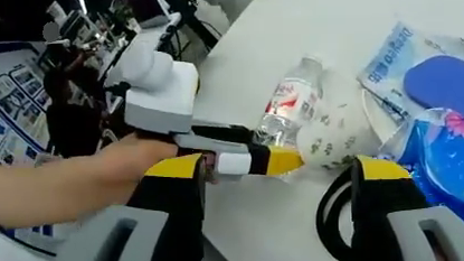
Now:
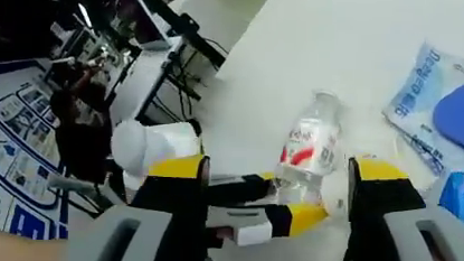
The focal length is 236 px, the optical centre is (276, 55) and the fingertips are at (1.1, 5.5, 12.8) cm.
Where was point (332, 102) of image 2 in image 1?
[315, 68]
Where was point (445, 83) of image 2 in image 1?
[416, 55]
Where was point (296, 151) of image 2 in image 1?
[280, 102]
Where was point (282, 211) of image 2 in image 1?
[262, 149]
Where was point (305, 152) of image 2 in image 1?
[288, 103]
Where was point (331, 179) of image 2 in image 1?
[309, 129]
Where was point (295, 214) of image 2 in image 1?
[274, 153]
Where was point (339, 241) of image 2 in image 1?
[314, 192]
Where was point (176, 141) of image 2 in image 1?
[180, 69]
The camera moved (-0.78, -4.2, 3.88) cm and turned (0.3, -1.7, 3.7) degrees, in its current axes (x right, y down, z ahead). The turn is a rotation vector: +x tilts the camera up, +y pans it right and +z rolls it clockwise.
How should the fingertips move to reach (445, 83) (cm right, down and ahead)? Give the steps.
In image 1: (416, 55)
Lens distortion: too large to triangulate
Depth ≈ 21.5 cm
Right of the camera ≈ 19.1 cm
Down from the camera ≈ 3.2 cm
Offset = (right, down, depth) − fingertips = (19.1, 3.2, 21.5) − (1.1, 5.5, 12.8) = (18.0, -2.3, 8.7) cm
Between the fingers? no
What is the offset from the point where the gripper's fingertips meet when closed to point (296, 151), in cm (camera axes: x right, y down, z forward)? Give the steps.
In image 1: (280, 102)
Lens distortion: too large to triangulate
Depth ≈ 23.5 cm
Right of the camera ≈ 2.2 cm
Down from the camera ≈ 10.2 cm
Offset = (right, down, depth) − fingertips = (2.2, 10.2, 23.5) − (1.1, 5.5, 12.8) = (1.1, 4.7, 10.7) cm
Between the fingers? no
